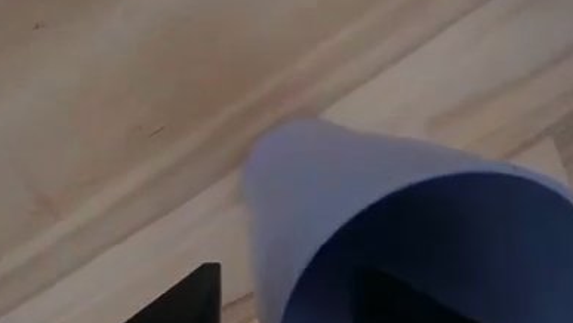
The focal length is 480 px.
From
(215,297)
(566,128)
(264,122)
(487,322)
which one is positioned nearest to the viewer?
(215,297)

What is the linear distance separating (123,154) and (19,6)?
0.226 feet

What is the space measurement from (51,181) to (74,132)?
0.96 inches

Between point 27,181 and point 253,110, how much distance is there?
0.102 meters

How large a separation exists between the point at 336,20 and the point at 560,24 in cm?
10.3

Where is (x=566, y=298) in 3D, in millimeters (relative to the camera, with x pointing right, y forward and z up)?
(63, 111, -31)

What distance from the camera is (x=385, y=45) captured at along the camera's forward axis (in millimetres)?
216

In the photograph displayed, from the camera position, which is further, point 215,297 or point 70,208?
point 70,208

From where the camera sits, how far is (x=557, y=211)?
103 mm

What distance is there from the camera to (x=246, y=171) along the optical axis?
21.4 centimetres

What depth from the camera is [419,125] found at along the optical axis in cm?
22.7

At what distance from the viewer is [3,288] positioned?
206 millimetres

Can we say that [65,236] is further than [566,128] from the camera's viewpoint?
No

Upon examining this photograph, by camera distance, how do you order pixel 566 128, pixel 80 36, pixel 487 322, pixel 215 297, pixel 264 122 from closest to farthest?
pixel 215 297, pixel 487 322, pixel 80 36, pixel 264 122, pixel 566 128

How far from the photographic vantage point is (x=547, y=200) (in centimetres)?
10.3

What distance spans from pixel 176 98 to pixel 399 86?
0.098 m

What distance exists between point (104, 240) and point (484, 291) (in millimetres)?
158

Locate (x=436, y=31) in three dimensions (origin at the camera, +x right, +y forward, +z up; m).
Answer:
(0.064, 0.219, 0.055)

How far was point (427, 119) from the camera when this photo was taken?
0.227m

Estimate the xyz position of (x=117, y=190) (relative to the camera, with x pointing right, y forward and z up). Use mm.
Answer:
(-75, 207, -13)

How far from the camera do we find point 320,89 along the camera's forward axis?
0.214 metres

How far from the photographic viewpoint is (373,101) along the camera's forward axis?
22.0 centimetres
